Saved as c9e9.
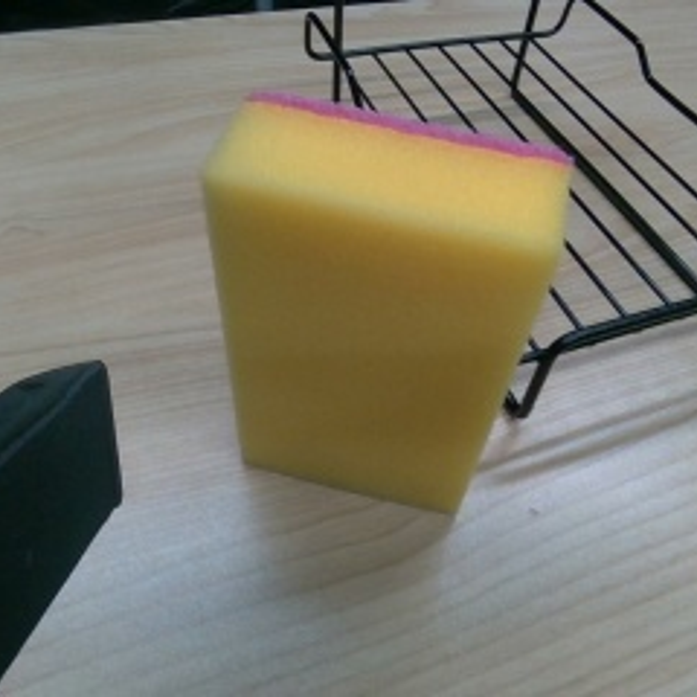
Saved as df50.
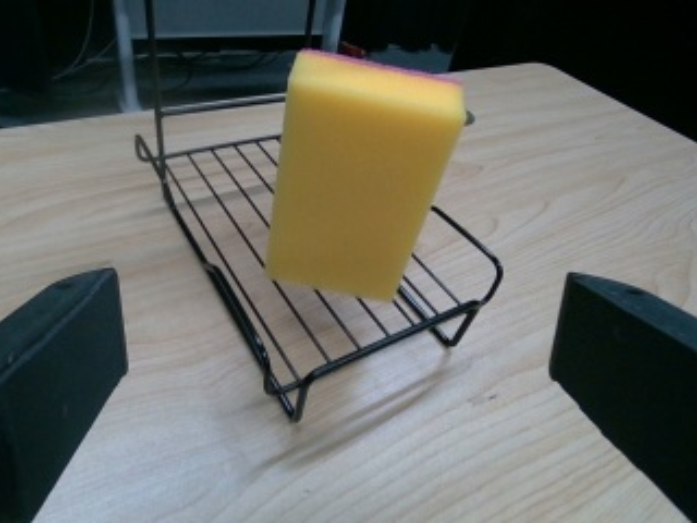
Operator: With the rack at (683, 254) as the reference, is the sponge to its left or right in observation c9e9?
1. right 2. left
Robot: 2
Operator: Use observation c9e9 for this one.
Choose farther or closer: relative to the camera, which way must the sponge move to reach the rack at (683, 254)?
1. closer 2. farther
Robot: 2
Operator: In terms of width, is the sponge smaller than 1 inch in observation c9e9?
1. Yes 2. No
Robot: 2
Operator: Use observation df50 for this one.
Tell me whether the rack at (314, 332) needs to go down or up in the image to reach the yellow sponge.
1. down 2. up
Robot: 2
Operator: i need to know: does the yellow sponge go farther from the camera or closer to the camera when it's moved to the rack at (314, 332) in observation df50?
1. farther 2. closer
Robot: 1
